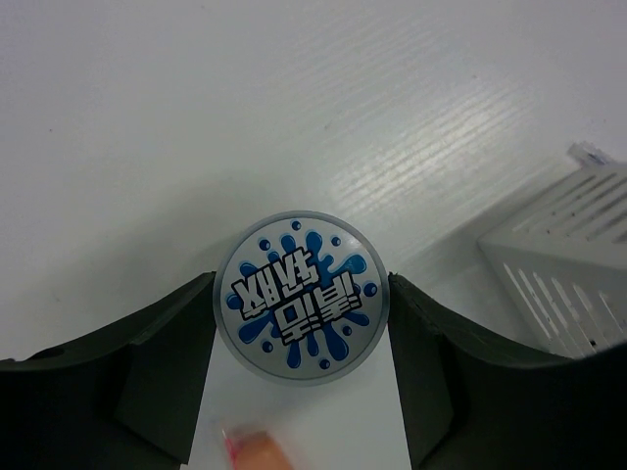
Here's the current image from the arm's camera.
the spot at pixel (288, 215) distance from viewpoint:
0.134 meters
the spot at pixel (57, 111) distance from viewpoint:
0.199 meters
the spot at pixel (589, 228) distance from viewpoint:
0.146 meters
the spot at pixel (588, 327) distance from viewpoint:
0.156 meters
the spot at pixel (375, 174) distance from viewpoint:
0.208 meters
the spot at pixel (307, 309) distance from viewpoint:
0.133 meters
